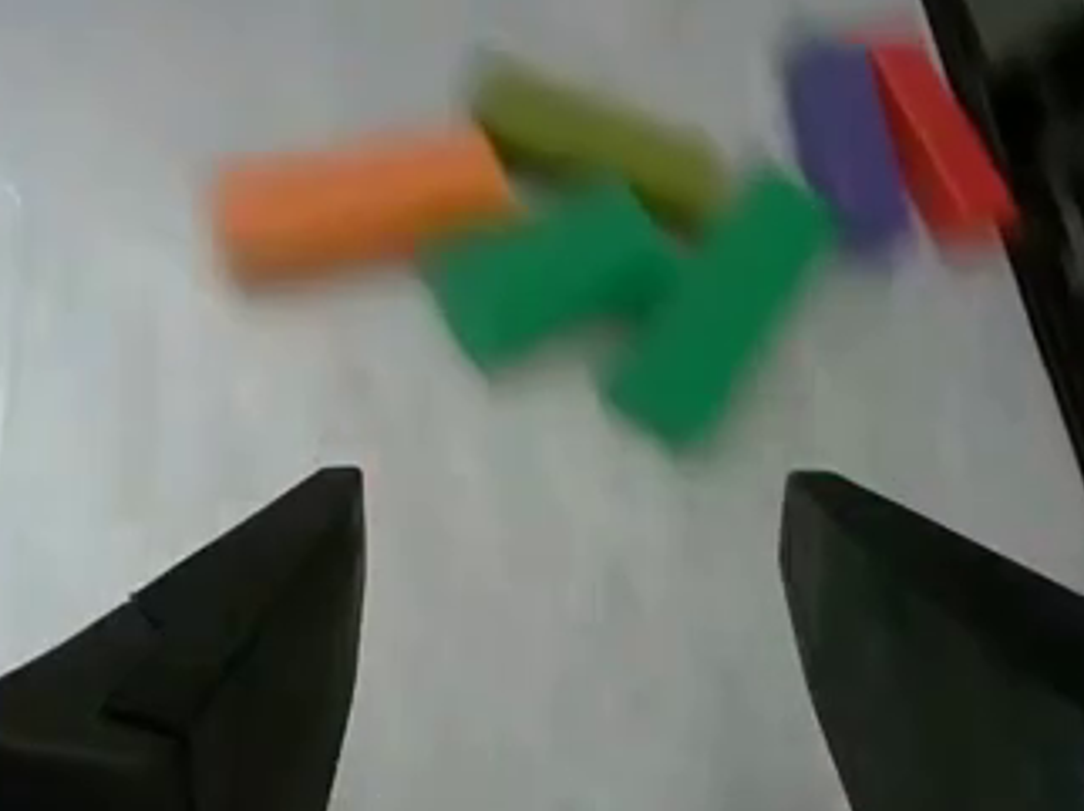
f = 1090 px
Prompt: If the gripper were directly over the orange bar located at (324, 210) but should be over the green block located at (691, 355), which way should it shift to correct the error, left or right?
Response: right

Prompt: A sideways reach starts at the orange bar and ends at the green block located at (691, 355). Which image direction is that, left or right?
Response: right

